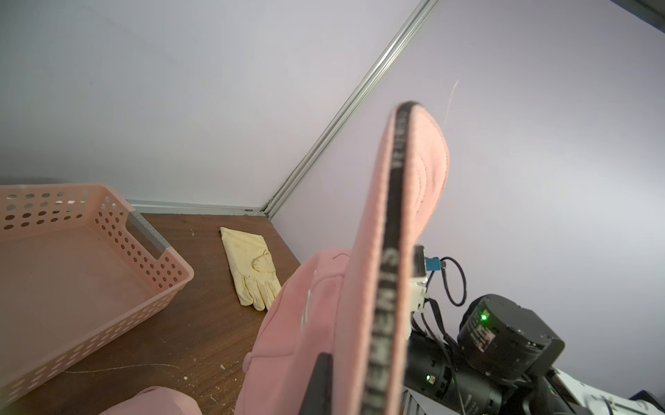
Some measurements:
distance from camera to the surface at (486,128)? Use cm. ~57.7 cm
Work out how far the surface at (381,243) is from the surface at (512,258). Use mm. ~650 mm
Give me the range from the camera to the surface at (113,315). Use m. ~0.338 m
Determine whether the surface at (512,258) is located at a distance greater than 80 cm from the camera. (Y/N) N
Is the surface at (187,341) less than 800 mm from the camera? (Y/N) Y
